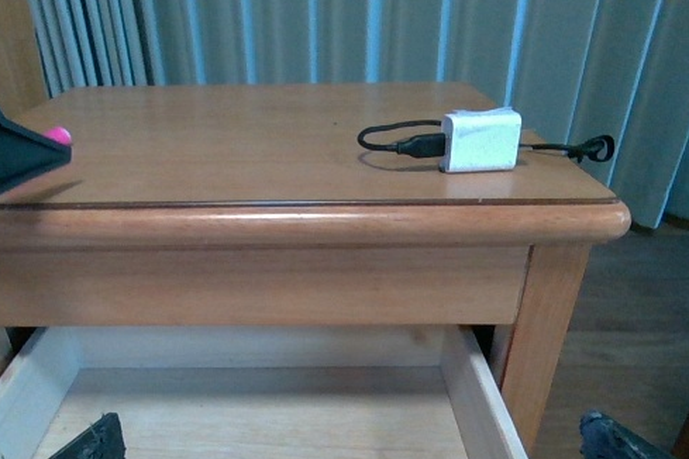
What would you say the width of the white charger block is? approximately 4.8 cm
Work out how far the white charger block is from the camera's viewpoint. approximately 35.8 cm
